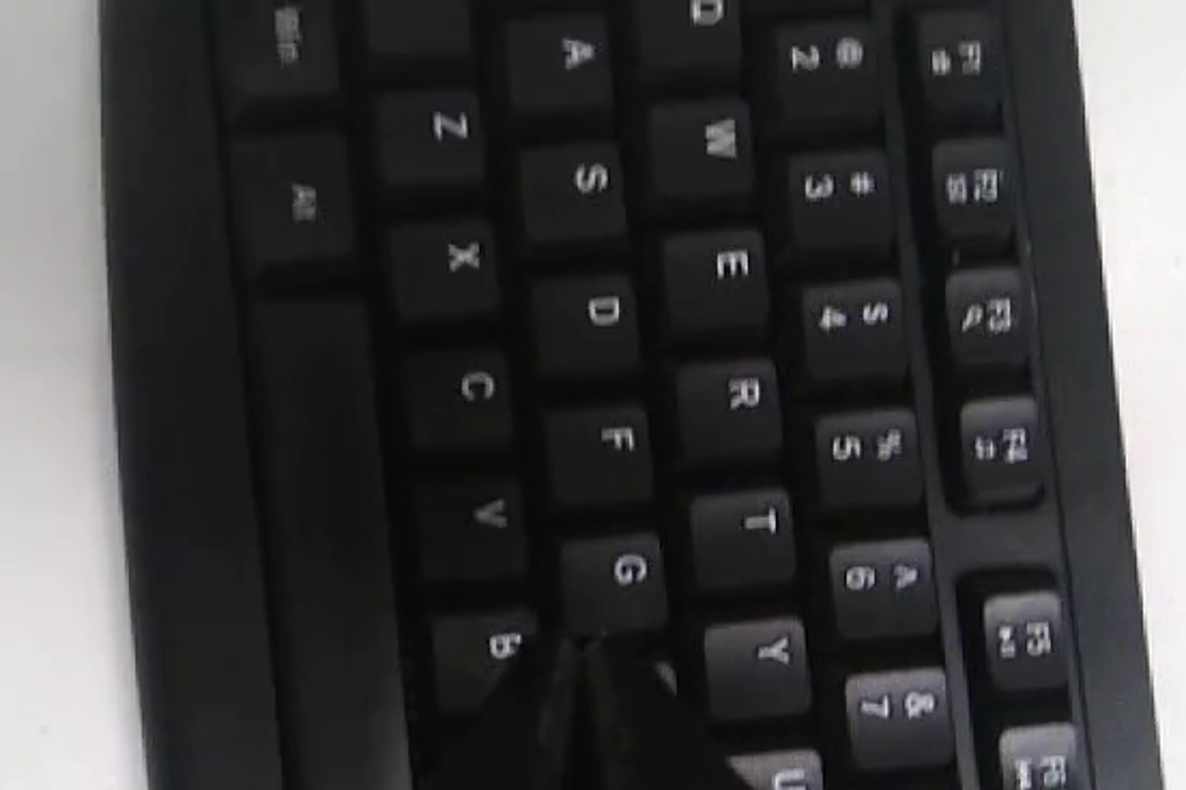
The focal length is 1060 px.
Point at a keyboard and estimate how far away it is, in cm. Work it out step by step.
Pixel: (675, 323)
Endpoints: (125, 515), (1126, 515)
Span in pixels = 1126 - 125 = 1001 px
Actual span ≈ 14.4 cm
Depth = focal length · actual span / span in pixels = 1060 · 14.4 / 1001 = 15.2 cm
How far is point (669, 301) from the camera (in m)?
0.149
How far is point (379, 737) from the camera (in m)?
0.147
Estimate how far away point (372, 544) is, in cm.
14.8
